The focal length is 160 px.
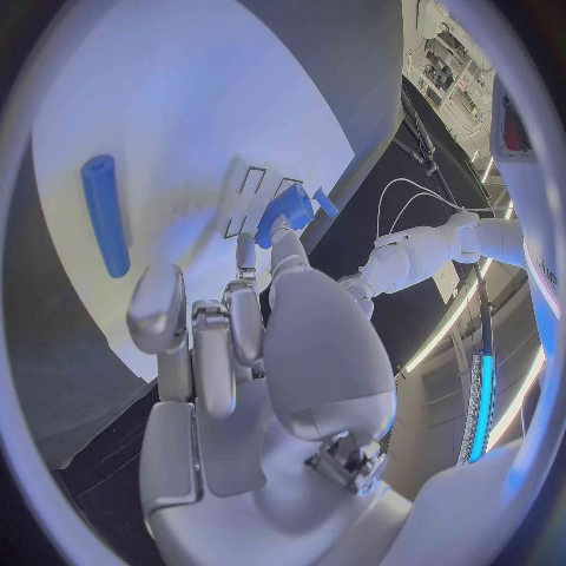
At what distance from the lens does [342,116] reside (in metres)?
0.134

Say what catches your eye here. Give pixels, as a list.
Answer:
- blue rod [103, 214]

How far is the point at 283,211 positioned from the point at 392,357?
123.3 cm

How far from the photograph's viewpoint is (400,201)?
0.520m

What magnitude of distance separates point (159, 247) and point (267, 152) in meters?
0.096

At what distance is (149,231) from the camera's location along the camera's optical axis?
7.5 cm

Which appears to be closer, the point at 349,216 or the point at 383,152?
the point at 383,152

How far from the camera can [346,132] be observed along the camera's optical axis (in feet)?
0.546

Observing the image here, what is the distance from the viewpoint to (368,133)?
22.3cm

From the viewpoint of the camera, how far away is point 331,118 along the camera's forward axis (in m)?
0.126

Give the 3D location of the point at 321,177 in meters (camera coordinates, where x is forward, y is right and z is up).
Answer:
(0.215, 0.067, 0.127)

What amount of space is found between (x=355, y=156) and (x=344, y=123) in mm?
144

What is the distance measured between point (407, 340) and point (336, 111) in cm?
121.2

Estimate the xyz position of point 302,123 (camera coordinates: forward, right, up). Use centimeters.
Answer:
(10.7, 2.1, 10.7)

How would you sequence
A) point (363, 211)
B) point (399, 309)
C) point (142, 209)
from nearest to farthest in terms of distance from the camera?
point (142, 209) → point (363, 211) → point (399, 309)

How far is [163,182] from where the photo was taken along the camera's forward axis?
6.4 centimetres

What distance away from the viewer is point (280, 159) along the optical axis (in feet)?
0.408

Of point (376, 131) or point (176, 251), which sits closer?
point (176, 251)
